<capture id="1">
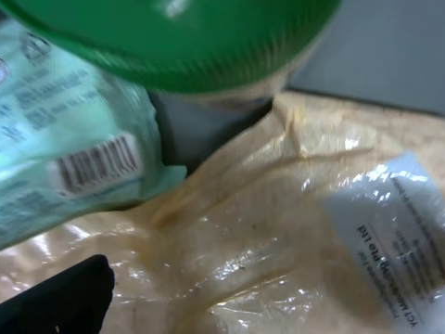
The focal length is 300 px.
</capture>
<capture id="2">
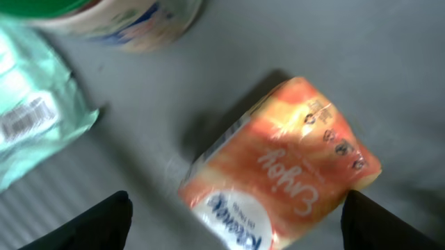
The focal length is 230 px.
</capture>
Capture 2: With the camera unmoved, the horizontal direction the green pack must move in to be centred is right.
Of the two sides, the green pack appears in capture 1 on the left.
